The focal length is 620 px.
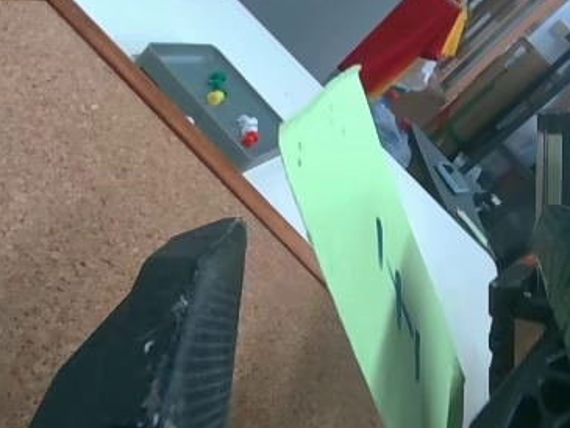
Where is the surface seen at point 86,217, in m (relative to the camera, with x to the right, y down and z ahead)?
(-0.065, 0.001, 0.212)

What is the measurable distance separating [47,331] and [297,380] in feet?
0.312

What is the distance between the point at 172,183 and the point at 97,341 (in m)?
0.197

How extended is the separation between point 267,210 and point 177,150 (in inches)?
2.07

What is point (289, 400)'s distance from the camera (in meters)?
0.220

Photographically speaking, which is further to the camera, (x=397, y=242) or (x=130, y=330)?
(x=397, y=242)

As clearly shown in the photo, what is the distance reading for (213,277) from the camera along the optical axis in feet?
0.283

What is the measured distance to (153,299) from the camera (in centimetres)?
7.6

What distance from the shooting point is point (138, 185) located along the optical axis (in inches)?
9.67

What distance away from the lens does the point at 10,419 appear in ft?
0.484

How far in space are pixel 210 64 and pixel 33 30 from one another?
0.144 metres

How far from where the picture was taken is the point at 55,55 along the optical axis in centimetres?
26.6

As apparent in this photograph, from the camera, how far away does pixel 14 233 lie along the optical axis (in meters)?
0.185

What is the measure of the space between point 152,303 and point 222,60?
35.7 cm

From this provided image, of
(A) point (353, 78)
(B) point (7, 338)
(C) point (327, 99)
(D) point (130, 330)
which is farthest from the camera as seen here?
(B) point (7, 338)

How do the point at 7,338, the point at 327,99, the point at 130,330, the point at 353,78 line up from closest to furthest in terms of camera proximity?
the point at 130,330 < the point at 327,99 < the point at 353,78 < the point at 7,338

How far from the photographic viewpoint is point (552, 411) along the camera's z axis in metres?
0.098

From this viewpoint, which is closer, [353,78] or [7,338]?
[353,78]

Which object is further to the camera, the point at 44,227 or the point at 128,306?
the point at 44,227

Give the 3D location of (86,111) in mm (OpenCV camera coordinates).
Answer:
(-79, -41, 255)

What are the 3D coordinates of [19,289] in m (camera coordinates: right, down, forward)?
(-0.071, 0.020, 0.173)

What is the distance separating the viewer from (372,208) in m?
0.122
